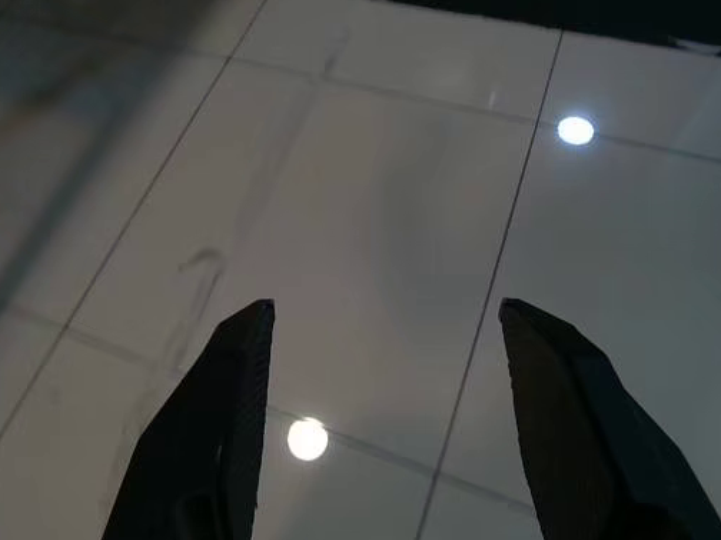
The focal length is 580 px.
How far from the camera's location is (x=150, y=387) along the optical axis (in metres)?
0.779

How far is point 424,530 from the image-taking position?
26.81 inches

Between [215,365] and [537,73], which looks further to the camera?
[537,73]

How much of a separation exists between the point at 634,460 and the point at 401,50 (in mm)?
1002

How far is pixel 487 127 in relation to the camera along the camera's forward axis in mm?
906

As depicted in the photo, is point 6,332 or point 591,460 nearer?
point 591,460

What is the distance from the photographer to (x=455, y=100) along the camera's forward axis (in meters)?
0.932

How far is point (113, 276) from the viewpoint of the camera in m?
0.851

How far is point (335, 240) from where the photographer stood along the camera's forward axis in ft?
2.776

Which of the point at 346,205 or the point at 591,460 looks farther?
the point at 346,205

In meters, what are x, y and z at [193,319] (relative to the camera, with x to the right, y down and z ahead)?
(-0.233, 0.069, 0.814)

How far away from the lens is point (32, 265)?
0.868 meters

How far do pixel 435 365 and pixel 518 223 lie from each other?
239 millimetres

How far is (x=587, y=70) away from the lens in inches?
36.92

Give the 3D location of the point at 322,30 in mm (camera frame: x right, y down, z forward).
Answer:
(-67, -431, 1032)

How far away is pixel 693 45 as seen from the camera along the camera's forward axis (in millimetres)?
940

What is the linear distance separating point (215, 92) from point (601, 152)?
631mm

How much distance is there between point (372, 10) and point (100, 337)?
2.376ft

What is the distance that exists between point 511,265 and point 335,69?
45.2 centimetres

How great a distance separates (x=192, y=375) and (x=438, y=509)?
2.193ft

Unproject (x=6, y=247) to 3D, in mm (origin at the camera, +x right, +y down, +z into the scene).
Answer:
(-552, -34, 882)
